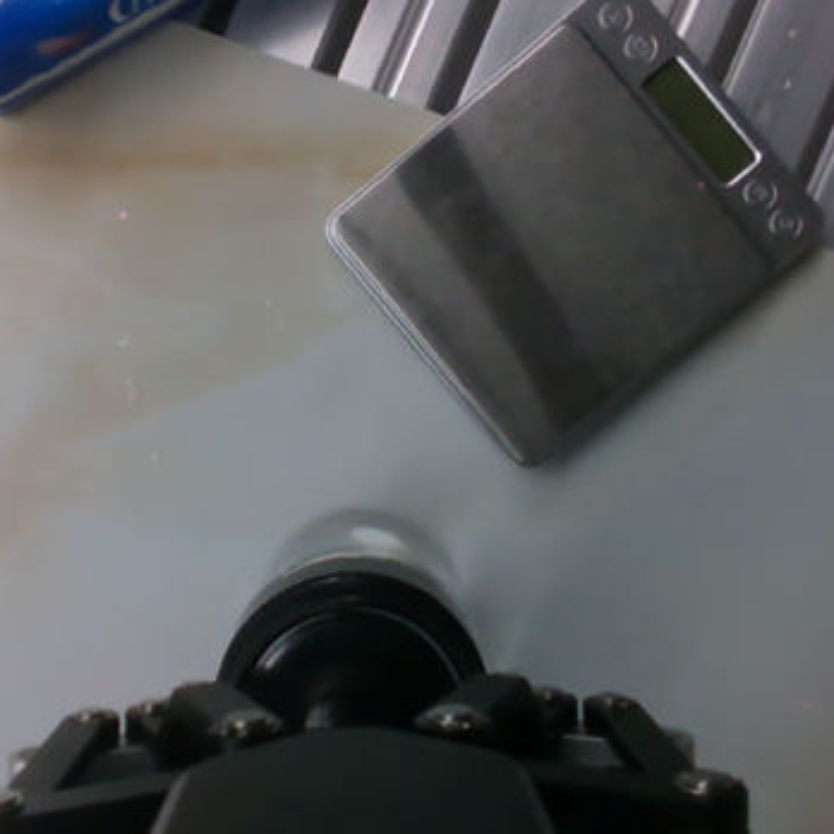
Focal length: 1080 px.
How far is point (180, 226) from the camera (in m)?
0.360
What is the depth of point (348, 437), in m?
0.360
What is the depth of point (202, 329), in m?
0.360
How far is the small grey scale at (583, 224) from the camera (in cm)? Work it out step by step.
Physical span ≈ 12.5 cm
Edges: (425, 354), (727, 102)
Apparent span = sqrt((727 - 425)^2 + (354 - 102)^2) = 393 px
Depth = focal length * physical span / apparent span = 1080 * 12.5 / 393 = 34.4 cm
